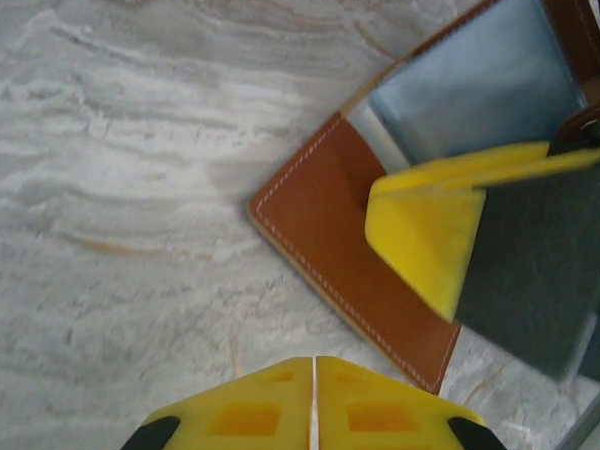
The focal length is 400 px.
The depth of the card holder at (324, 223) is 140 mm.
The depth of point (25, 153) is 102 mm.
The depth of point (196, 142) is 125 mm.
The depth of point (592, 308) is 94 mm.
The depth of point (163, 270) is 117 mm.
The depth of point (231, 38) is 135 mm.
